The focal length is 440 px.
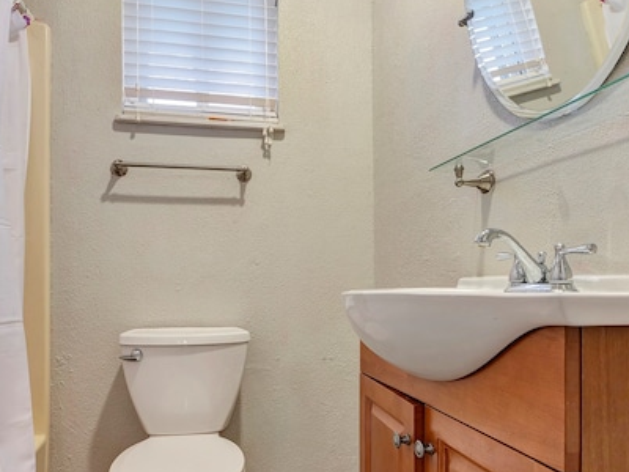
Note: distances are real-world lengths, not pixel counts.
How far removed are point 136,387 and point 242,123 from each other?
40.7 inches

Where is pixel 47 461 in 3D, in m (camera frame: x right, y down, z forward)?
(-0.94, 0.79, 1.40)

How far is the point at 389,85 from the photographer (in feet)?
5.66

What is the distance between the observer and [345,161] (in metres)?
1.82

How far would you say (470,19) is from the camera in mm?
1265

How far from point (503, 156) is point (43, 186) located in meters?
1.43

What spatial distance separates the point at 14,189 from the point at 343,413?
1.38m

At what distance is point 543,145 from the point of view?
102cm

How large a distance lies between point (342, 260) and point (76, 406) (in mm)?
1135

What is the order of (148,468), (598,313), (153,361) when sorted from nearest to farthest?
(598,313)
(148,468)
(153,361)

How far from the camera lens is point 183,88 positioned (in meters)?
1.67

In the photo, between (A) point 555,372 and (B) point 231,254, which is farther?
(B) point 231,254

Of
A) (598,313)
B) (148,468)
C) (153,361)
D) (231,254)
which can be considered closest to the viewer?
(598,313)

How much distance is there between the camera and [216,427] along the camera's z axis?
1.41 meters

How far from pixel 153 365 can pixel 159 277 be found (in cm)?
34

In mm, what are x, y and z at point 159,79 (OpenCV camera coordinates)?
(-595, -588, 1649)

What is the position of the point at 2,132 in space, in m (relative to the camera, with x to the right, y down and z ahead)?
(-0.83, -0.27, 1.10)

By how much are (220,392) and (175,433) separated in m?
0.20

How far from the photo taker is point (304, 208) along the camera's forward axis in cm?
175

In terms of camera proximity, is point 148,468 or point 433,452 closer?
point 433,452

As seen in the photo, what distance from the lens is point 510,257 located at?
1041mm

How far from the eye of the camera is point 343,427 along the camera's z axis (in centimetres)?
171

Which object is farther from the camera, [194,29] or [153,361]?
[194,29]
